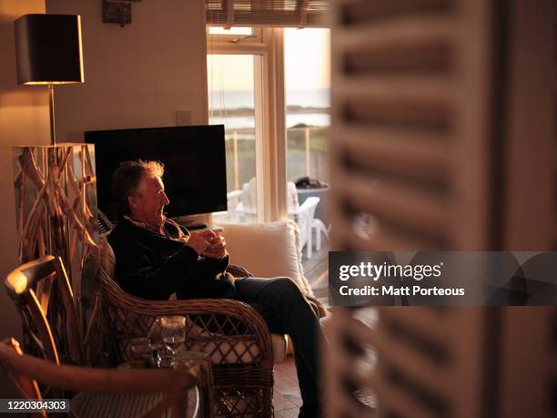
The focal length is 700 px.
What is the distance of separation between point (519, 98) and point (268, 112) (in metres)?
4.34

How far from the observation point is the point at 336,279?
630 millimetres

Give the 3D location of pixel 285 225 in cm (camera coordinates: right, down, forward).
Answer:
(4, 10, 439)

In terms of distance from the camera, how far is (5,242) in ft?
10.1

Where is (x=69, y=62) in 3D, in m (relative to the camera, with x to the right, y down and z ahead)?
(-0.87, -0.61, 2.92)

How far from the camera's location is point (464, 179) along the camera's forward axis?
40 cm

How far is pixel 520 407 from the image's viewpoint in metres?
0.44

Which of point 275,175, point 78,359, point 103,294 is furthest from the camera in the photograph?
point 275,175

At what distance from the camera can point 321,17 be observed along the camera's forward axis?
183 inches

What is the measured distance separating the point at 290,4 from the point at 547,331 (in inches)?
168

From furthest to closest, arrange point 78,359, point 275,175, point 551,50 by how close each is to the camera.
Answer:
point 275,175 > point 78,359 > point 551,50

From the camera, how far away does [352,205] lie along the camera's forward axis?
525 millimetres

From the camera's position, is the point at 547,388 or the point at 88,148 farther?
the point at 88,148

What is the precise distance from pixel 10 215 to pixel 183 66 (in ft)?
5.20

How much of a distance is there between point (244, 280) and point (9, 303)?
1.04 metres

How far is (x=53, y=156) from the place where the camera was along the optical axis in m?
2.69

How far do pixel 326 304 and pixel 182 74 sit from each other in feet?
6.33

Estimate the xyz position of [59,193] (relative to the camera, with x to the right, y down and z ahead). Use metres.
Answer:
(-0.85, -0.06, 2.72)

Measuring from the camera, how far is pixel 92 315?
9.16 feet

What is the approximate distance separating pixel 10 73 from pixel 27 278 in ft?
4.40

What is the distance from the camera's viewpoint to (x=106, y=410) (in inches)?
84.9

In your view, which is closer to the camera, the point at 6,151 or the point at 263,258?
the point at 6,151

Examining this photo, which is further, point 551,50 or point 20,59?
point 20,59
